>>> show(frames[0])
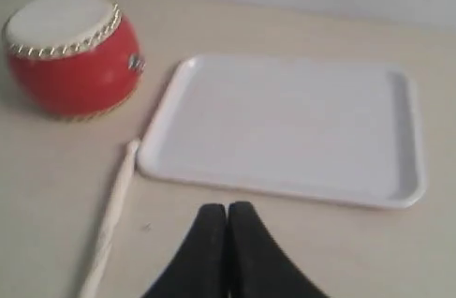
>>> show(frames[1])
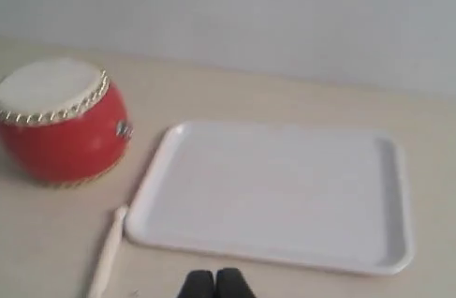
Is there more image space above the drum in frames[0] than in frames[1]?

No

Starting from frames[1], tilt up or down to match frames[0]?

Down

